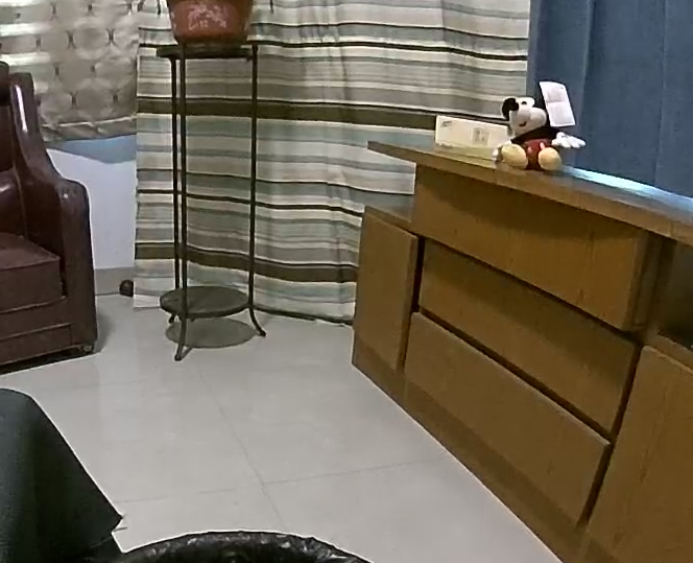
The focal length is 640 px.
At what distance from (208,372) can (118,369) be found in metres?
0.26

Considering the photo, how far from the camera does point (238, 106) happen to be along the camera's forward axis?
2.05 m

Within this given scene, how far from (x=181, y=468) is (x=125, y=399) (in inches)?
14.41

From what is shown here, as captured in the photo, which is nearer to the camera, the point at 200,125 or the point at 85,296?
the point at 85,296

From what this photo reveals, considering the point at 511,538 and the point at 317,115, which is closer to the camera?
the point at 511,538

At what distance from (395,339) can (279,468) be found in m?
0.48

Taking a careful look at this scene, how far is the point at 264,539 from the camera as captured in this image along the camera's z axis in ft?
1.32

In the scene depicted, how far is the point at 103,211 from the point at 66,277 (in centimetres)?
65.3

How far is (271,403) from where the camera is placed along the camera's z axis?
164.5 cm

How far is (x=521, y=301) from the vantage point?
1.22 metres

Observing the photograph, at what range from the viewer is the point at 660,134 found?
1.43m

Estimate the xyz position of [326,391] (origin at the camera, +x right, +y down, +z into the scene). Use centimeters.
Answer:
(-5.5, 29.8, 173.5)

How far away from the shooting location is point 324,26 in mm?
2021

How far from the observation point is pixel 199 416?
1539 mm

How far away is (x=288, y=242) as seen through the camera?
85.72 inches

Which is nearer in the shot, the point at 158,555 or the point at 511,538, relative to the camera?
the point at 158,555

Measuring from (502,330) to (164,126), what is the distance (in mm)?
1470

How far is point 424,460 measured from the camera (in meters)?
1.44

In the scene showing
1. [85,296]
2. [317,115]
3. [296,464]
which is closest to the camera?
[296,464]

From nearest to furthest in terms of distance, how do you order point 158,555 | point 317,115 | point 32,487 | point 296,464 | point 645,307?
1. point 32,487
2. point 158,555
3. point 645,307
4. point 296,464
5. point 317,115

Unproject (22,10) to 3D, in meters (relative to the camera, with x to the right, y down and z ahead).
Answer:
(-1.104, -1.072, 2.021)

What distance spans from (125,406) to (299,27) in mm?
1354

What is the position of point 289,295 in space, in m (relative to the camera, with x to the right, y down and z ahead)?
(-0.197, 0.048, 2.226)
